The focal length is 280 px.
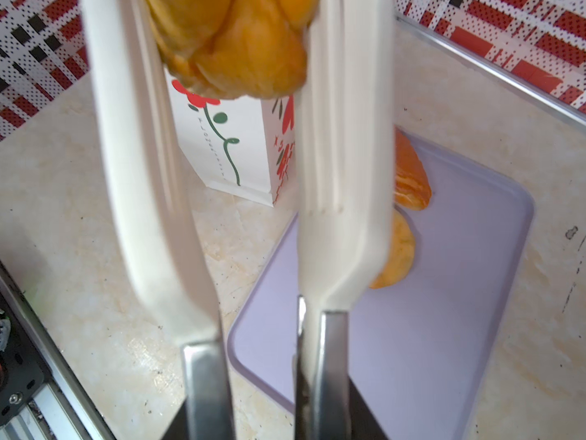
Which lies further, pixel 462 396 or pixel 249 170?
pixel 462 396

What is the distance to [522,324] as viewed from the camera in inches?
14.06

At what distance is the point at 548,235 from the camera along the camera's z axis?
390 millimetres

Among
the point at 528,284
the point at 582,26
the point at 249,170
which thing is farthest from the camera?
the point at 582,26

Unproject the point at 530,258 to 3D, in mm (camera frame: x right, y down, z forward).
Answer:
(298, 44, 381)

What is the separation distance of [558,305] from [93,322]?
578 mm

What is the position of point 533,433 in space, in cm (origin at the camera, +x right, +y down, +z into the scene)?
(25.4, 21.3, 32.5)

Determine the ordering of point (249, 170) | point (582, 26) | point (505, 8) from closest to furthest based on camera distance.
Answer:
point (249, 170)
point (582, 26)
point (505, 8)

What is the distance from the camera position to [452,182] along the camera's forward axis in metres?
0.405

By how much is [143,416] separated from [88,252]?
0.700 feet

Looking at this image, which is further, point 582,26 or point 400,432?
point 582,26

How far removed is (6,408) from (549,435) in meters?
0.607

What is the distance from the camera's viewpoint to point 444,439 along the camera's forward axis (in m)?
0.317

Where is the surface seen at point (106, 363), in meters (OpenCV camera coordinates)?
(-0.234, 0.168, 0.329)

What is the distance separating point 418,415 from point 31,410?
1.476 feet

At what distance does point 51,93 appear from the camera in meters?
0.491

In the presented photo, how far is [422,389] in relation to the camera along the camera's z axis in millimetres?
330

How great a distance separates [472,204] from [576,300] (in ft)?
0.497

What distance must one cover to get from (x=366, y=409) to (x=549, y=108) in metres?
0.575

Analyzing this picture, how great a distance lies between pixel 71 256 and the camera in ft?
1.201

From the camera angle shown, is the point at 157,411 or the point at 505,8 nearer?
the point at 157,411

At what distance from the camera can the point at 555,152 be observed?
429 mm

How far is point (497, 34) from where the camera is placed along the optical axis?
47.9 centimetres
